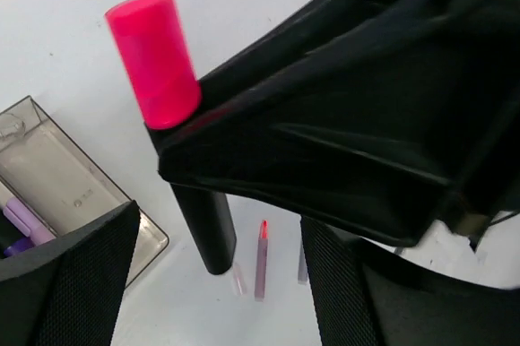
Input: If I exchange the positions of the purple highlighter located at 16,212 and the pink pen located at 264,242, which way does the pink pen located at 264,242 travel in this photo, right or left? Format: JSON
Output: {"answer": "left"}
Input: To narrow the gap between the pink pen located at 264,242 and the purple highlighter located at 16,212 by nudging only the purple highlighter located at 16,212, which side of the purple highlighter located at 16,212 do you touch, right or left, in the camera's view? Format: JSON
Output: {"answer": "left"}
